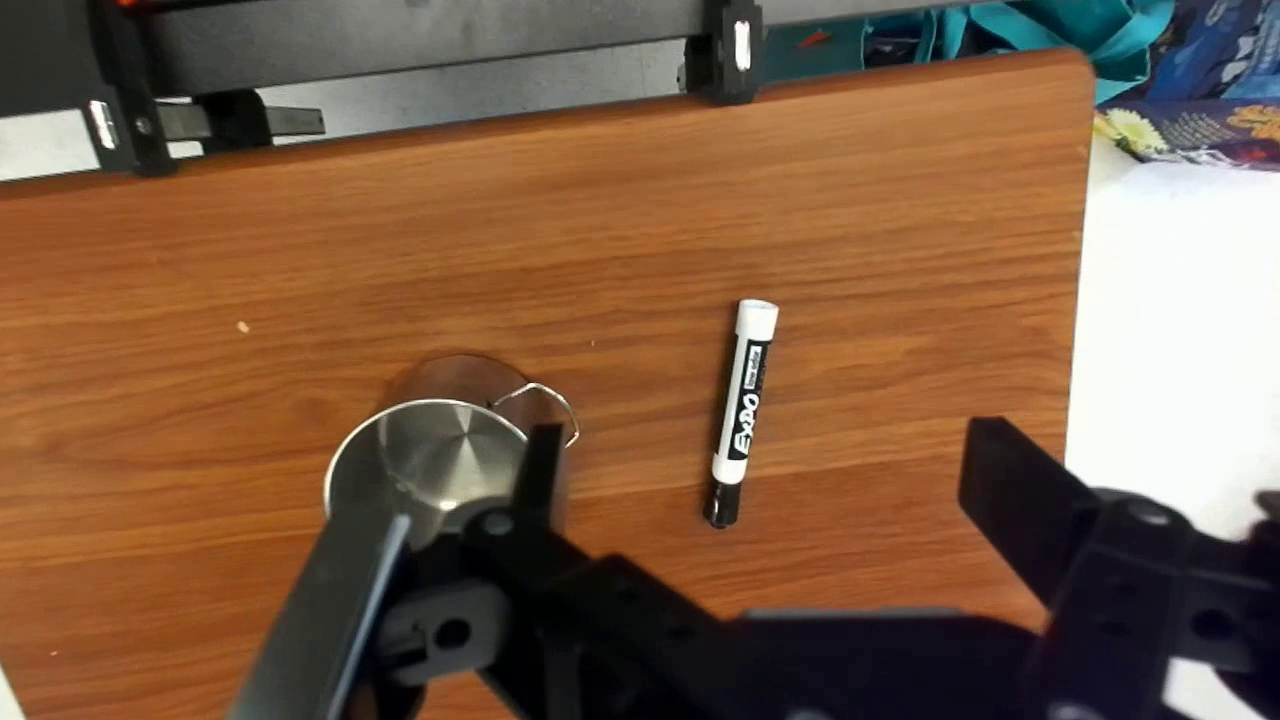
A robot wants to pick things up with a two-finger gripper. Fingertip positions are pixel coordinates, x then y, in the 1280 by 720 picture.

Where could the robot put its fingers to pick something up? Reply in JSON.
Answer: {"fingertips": [[700, 413], [772, 419]]}

